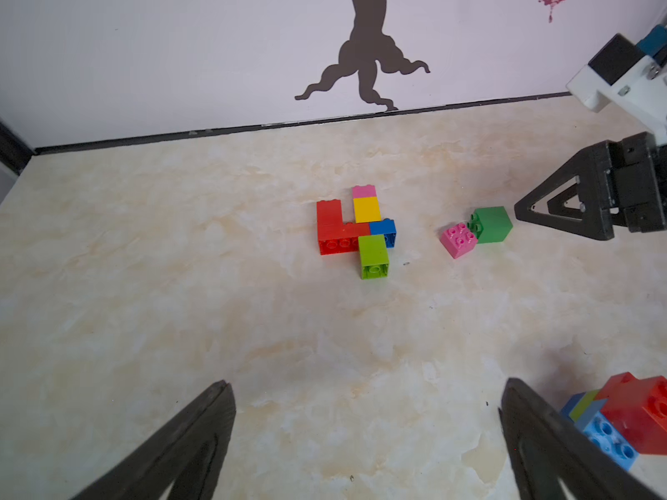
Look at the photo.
Where would the red lego brick at (650, 412) land, top or bottom, once the image is given a quarter-turn clockwise? -> bottom
If this photo were mirrored by mistake, on which side of the blue brick at (380, 228) would the red lego brick at (650, 412) appear, left or right? -> left
Pushing a blind up over this picture from the bottom, which disappears first: the pink brick at (458, 240) or the red lego brick at (650, 412)? -> the red lego brick
Would the camera flash's light be stronger by the time it reached the green brick at (375, 263) than at the red lego brick at (650, 412)? -> no
